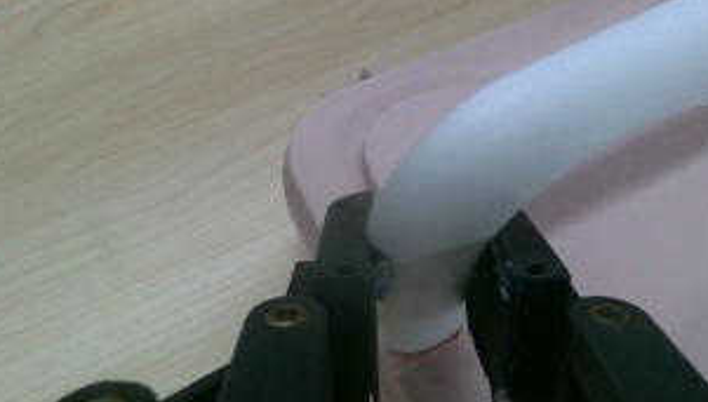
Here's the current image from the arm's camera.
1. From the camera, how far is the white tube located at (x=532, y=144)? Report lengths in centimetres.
7.8
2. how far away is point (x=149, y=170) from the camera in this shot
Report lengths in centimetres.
29.6
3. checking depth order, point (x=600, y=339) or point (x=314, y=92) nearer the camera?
point (x=600, y=339)
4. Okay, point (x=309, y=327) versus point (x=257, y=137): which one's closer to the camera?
point (x=309, y=327)
